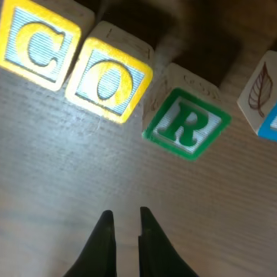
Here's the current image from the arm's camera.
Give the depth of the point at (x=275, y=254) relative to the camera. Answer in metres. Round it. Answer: About 0.22 m
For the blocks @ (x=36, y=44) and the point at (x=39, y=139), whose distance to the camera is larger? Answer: The point at (x=39, y=139)
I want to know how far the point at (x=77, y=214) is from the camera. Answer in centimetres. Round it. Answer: About 20 cm
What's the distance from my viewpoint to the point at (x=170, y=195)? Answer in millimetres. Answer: About 183 mm
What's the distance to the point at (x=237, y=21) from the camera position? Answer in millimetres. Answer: About 115 mm
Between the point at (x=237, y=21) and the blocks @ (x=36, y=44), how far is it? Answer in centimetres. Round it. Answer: About 9 cm
